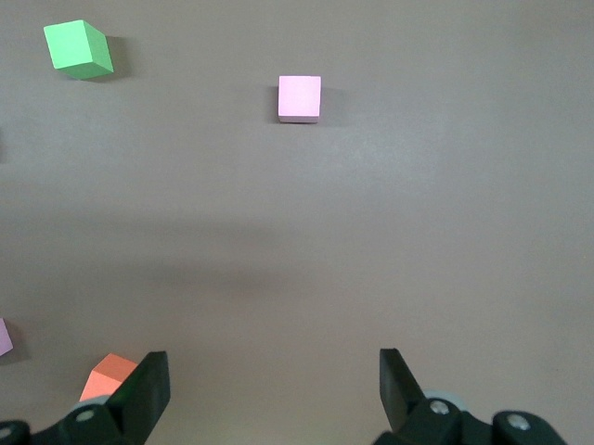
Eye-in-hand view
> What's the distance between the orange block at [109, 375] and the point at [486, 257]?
Around 67.9 cm
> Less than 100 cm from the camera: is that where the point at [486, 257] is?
Yes
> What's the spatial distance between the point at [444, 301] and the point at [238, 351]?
Around 37.7 cm
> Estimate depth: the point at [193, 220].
Around 62.0 cm
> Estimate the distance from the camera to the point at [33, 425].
Around 67.9 cm
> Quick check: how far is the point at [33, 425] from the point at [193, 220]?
Around 50.9 cm
